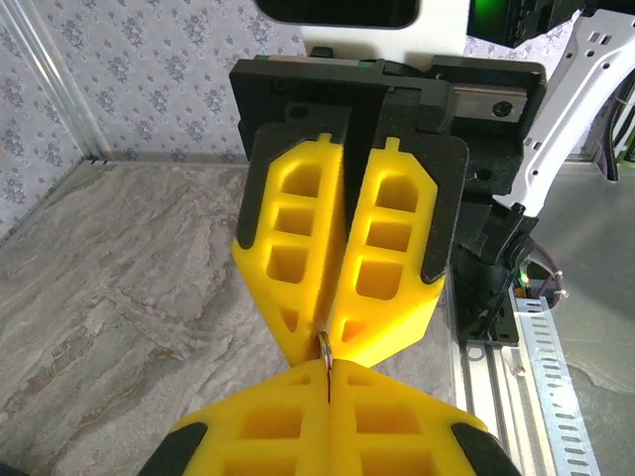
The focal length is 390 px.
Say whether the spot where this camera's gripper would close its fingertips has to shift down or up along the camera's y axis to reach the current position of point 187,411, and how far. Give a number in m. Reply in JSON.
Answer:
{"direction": "down", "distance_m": 0.159}

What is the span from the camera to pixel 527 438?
392 millimetres

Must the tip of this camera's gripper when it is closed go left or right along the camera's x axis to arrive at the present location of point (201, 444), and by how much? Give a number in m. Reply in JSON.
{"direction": "left", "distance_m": 0.020}

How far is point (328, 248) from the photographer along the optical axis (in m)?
0.104

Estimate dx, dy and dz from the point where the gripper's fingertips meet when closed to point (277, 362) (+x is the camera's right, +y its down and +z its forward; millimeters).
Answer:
(-56, 114, 376)

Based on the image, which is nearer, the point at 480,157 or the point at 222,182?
the point at 480,157

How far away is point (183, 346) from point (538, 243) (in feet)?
1.702

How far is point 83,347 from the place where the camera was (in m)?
0.499

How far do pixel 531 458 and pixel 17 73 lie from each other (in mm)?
960

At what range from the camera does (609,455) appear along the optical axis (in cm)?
37.8

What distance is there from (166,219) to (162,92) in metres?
0.273

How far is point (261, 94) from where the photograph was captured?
125mm

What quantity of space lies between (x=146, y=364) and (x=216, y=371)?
0.092 meters

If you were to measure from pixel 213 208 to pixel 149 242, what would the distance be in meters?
0.119

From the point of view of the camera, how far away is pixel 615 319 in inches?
18.86

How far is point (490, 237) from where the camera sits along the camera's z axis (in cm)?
42.0

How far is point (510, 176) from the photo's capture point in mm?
133

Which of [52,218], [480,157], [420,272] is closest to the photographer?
[420,272]

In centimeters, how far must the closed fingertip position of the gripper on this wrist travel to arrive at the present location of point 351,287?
2.4

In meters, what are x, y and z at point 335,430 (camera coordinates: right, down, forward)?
(0.002, 0.031, 0.062)

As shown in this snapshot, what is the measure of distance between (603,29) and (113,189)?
762 millimetres

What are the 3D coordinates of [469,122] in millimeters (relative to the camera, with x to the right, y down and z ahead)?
(49, -38, 128)

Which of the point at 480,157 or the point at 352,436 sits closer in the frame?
the point at 352,436

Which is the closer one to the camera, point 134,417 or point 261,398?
point 261,398

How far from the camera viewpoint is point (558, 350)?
0.456 meters

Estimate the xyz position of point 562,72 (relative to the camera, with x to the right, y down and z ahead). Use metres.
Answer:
(0.231, -0.160, 0.371)

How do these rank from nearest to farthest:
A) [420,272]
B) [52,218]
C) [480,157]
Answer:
[420,272]
[480,157]
[52,218]
